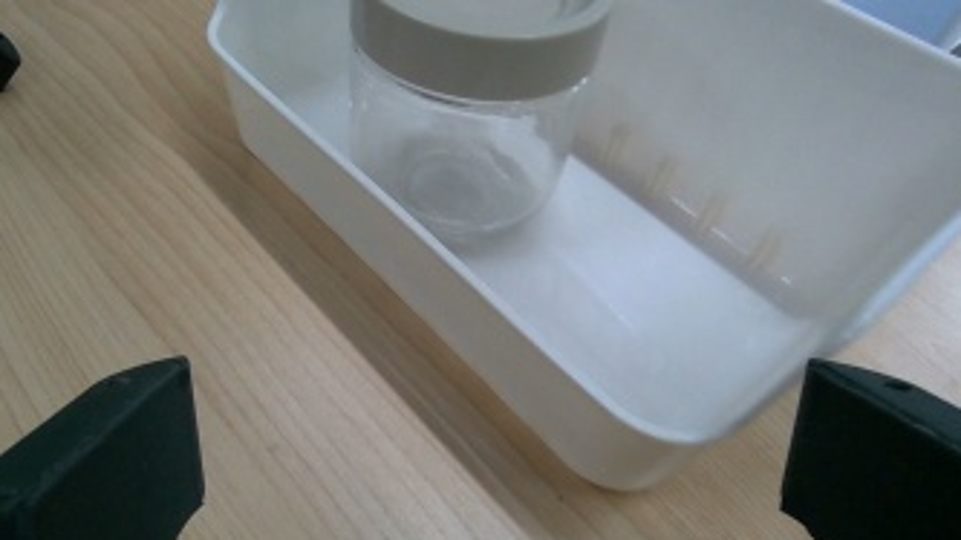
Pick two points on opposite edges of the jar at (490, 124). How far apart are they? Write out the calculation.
True size ≈ 7.5 cm
Opposite edges: (350, 124), (572, 124)
Size in pixels = 572 - 350 = 222 px
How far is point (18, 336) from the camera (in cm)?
20.3
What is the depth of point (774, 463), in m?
0.202
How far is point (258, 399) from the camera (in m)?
0.198
